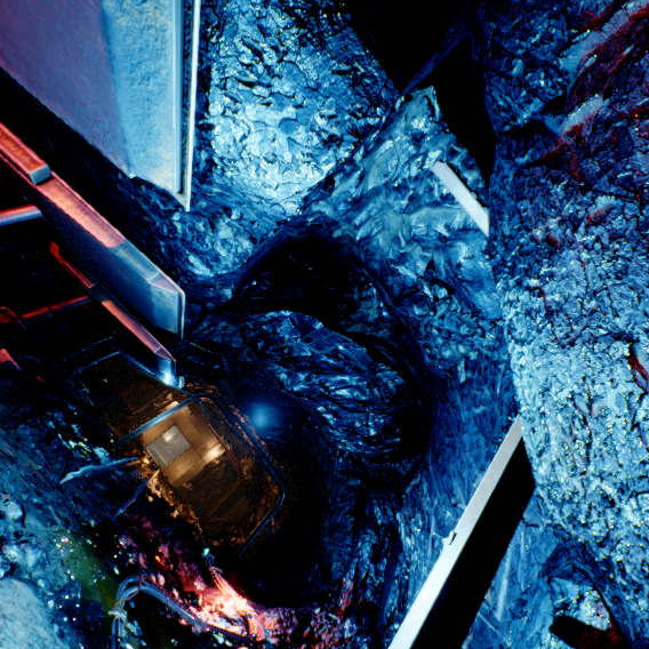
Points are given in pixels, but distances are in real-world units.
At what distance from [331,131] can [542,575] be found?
2.75 metres

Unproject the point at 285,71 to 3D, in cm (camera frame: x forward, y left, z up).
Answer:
(169, 19, 117)

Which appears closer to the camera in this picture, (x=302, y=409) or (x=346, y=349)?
(x=346, y=349)

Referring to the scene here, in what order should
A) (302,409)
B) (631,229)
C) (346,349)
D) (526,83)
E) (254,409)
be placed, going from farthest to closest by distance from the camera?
(254,409) → (302,409) → (346,349) → (526,83) → (631,229)

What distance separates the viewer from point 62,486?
454 centimetres

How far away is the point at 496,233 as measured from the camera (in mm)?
1963

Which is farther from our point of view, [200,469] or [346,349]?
[200,469]

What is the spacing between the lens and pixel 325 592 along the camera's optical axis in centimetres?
864

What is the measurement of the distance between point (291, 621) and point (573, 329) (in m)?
8.22

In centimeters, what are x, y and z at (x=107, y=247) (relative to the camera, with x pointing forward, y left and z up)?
(385, 234, 83)

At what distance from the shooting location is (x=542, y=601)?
78.2 inches

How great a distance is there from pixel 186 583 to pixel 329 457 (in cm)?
426

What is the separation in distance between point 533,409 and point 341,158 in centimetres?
161

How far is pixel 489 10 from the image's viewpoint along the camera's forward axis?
176 cm

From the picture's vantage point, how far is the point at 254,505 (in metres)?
18.6

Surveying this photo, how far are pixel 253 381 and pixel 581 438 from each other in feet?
32.6

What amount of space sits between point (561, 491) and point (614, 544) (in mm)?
247

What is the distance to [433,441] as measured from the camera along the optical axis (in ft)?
14.2

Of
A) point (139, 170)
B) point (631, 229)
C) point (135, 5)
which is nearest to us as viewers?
point (631, 229)

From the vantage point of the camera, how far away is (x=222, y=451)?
23877 mm

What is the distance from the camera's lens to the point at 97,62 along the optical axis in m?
1.75

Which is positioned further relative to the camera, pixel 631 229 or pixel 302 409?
pixel 302 409

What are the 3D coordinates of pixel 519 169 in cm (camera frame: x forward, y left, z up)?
(178, -93, 74)
